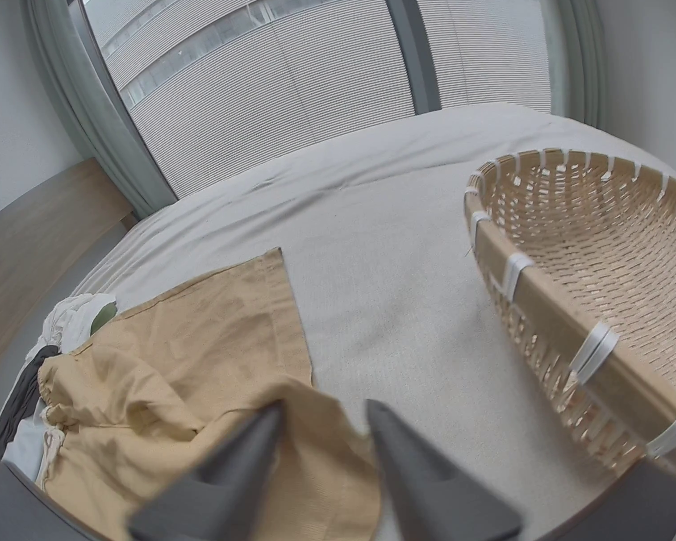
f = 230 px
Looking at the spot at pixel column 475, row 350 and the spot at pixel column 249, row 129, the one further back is the spot at pixel column 249, row 129.
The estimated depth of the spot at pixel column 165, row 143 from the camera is 92.9 cm.
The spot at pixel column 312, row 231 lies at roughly 29.5 cm from the camera.
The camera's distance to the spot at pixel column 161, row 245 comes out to 48.1 cm.
